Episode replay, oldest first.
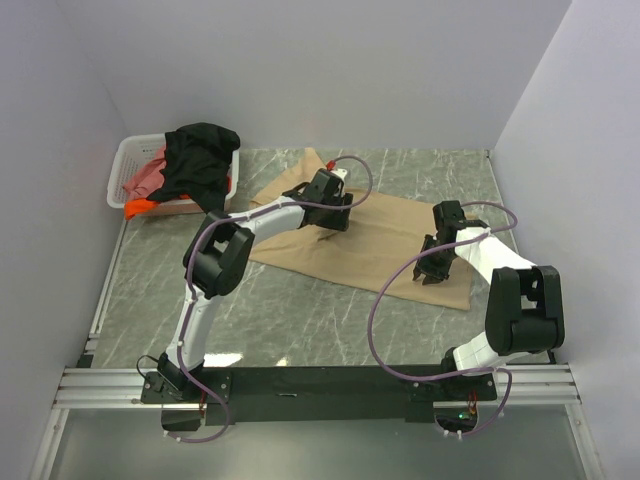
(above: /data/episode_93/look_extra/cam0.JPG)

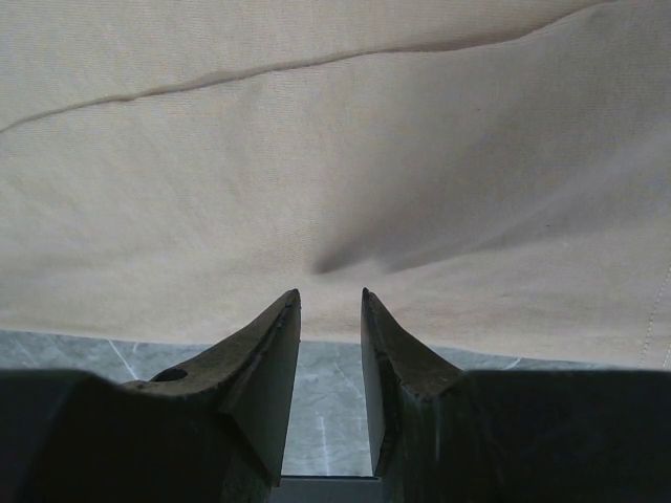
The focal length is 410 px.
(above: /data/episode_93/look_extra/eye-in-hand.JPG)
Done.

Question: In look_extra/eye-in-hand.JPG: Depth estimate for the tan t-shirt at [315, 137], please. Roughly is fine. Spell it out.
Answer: Fourteen centimetres

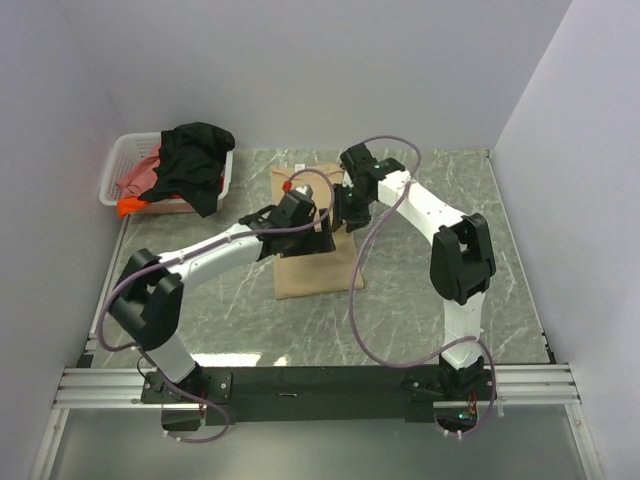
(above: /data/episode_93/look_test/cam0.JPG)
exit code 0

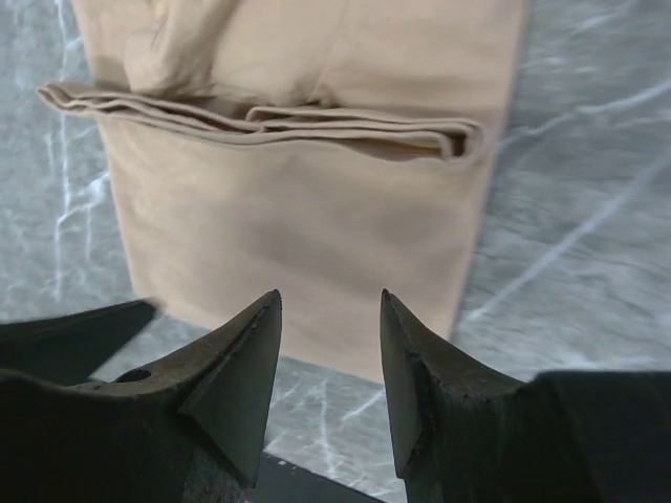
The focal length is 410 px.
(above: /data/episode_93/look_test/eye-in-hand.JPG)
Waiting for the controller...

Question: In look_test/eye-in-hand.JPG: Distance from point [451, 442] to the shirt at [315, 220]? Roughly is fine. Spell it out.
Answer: Twenty centimetres

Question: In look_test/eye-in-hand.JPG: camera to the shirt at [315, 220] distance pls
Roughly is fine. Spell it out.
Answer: Twenty-five centimetres

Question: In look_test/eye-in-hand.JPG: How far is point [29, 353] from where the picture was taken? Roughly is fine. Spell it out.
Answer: Seventeen centimetres

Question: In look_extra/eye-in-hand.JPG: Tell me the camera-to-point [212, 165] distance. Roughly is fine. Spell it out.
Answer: Fifteen centimetres

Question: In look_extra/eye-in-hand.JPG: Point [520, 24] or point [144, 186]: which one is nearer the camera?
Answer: Point [520, 24]

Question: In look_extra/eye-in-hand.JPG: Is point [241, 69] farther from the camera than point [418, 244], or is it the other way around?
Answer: Point [418, 244]

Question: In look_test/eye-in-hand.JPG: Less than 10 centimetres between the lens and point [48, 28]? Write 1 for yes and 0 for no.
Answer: 0

